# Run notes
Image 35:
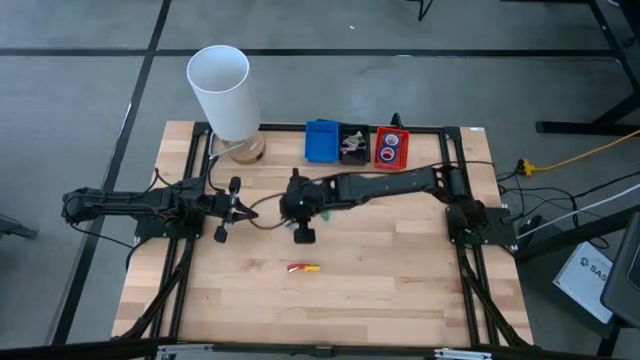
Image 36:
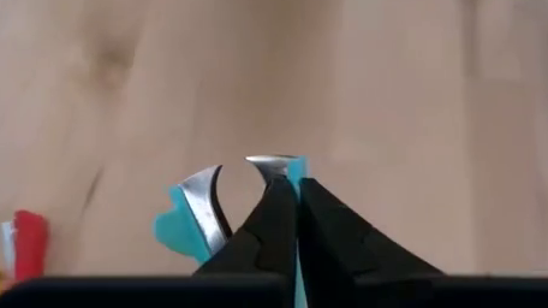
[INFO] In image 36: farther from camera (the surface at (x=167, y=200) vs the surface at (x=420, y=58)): surface at (x=420, y=58)
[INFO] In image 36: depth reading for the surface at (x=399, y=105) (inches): 10.7
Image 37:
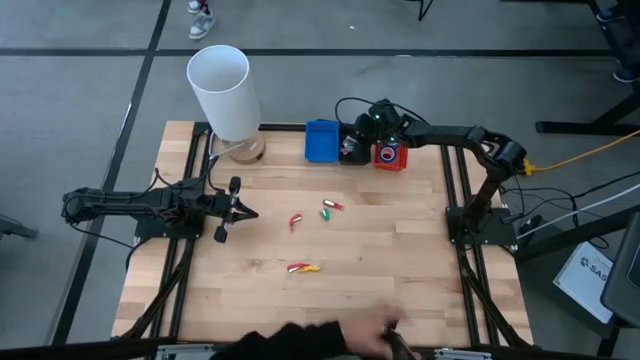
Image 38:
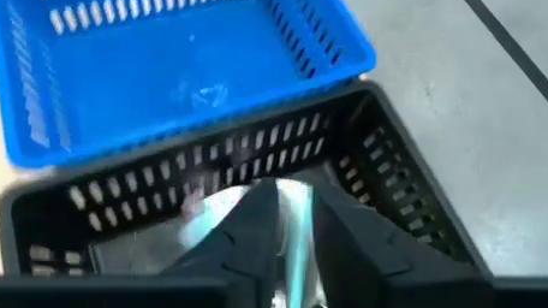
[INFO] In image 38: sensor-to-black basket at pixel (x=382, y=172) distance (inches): 7.2
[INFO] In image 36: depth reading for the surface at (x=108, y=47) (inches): 10.2
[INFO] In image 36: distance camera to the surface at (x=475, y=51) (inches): 11.6
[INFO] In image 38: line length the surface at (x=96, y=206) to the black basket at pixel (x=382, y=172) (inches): 4.9
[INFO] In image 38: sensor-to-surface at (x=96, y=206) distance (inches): 6.1
